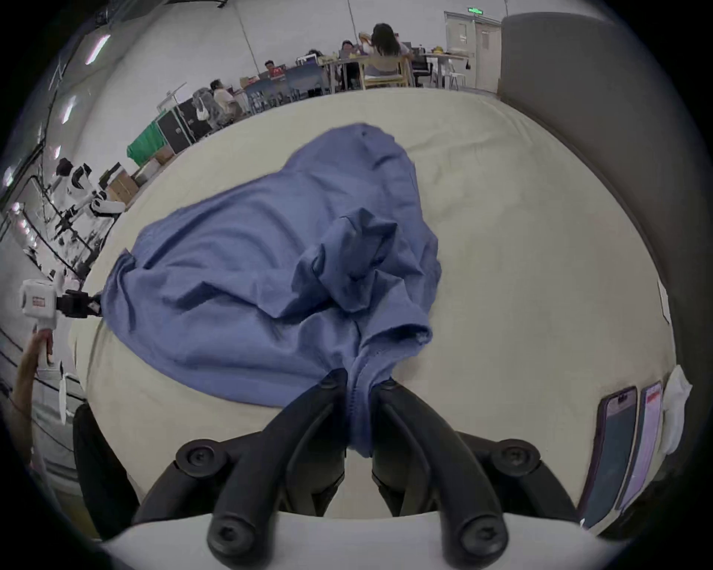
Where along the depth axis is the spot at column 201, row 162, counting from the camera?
The spot at column 201, row 162 appears at a camera distance of 21.7 in.
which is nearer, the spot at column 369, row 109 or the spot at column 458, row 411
In this photo, of the spot at column 369, row 109 and the spot at column 458, row 411, the one closer to the camera is the spot at column 458, row 411.
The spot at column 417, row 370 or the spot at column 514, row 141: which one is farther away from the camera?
Between the spot at column 514, row 141 and the spot at column 417, row 370, the one that lies farther from the camera is the spot at column 514, row 141.
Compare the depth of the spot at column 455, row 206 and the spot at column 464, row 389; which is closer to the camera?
In the depth comparison of the spot at column 455, row 206 and the spot at column 464, row 389, the closer one is the spot at column 464, row 389.
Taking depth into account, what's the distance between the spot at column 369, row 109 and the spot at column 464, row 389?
The spot at column 369, row 109 and the spot at column 464, row 389 are 28.0 in apart.
